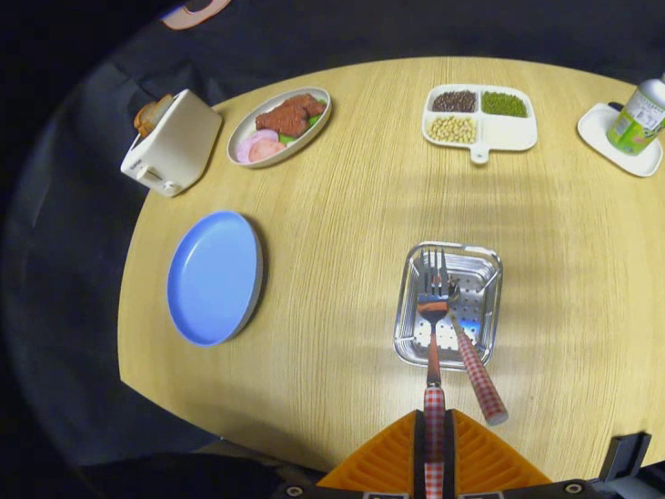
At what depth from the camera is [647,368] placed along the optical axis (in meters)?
0.15

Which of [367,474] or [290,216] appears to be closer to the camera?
[367,474]

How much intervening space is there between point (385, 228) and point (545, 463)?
358mm

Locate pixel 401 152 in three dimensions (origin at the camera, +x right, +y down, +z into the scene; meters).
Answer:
(0.082, -0.151, 0.376)

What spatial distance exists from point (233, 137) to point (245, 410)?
51.4cm

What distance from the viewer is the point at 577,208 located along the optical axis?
0.25 meters

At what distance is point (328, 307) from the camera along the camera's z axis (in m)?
0.34

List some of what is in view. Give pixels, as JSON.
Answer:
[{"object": "metal holder", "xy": [448, 302]}, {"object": "fork", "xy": [434, 354]}, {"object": "spoon", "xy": [474, 362]}]

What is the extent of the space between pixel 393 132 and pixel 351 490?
0.44 metres

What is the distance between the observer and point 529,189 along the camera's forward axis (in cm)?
28.2

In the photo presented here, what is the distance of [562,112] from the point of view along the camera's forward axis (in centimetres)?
30.1

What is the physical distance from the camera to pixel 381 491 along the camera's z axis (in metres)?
0.06

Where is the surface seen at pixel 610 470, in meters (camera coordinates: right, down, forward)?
(0.261, 0.262, 0.113)

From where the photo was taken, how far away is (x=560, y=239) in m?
0.25

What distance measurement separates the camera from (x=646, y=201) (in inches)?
8.28

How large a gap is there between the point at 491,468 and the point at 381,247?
11.23 inches

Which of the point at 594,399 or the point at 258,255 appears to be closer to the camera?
the point at 594,399

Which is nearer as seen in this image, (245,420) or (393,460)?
(393,460)
